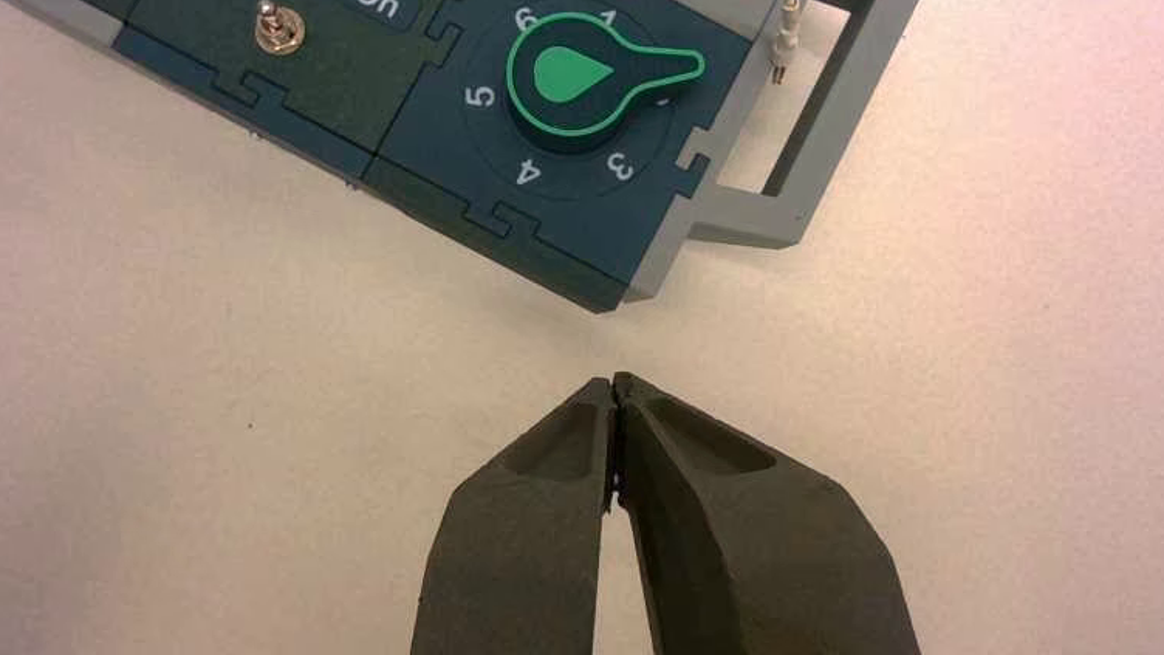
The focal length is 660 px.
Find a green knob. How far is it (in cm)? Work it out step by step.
Location: (582, 81)
Edge pixels: (558, 12), (627, 115)
Size in pixels = sqrt((627 - 558)^2 + (115 - 12)^2) = 124 px
Real size ≈ 4.0 cm
Depth = focal length * real size / size in pixels = 660 * 4.0 / 124 = 21.3 cm
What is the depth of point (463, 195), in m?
0.229
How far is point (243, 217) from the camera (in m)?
0.312
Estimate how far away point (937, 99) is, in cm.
32.7
